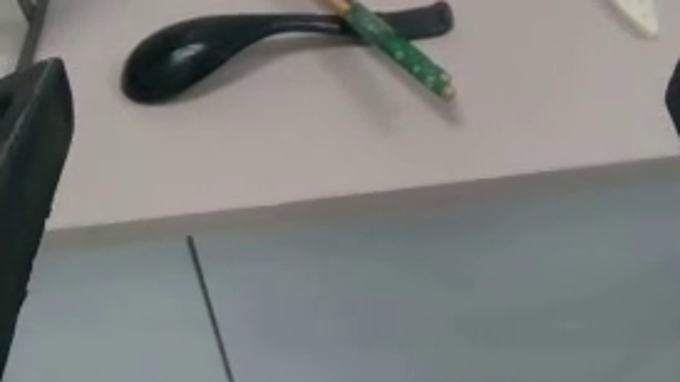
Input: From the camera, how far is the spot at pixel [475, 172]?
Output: ~353 mm
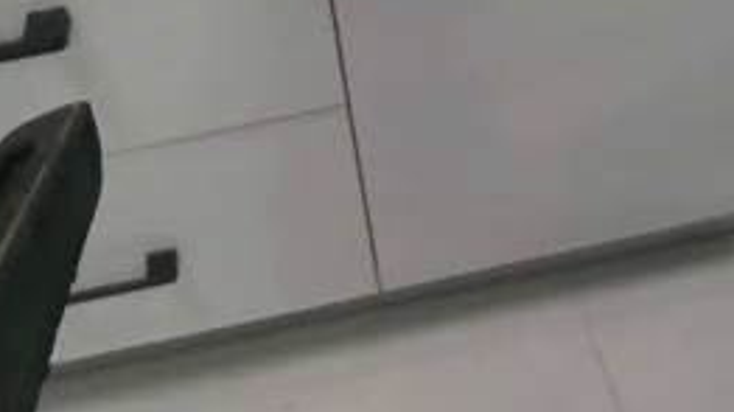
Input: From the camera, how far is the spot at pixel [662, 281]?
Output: ~826 mm
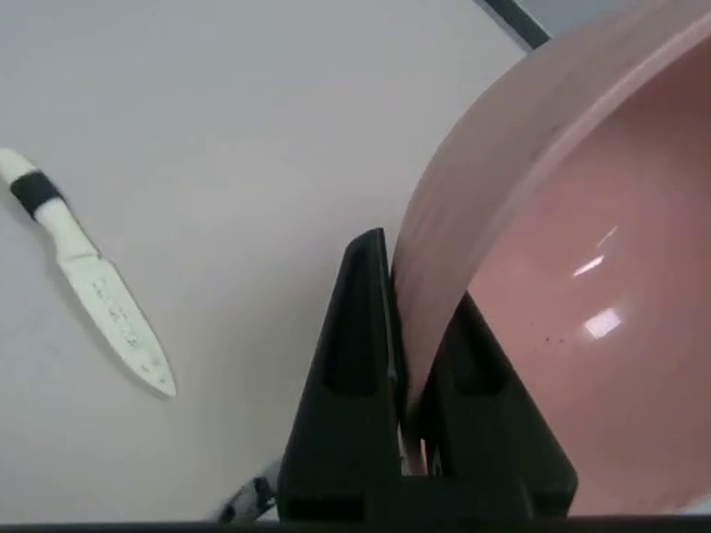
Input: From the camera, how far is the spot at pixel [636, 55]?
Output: ~63 mm
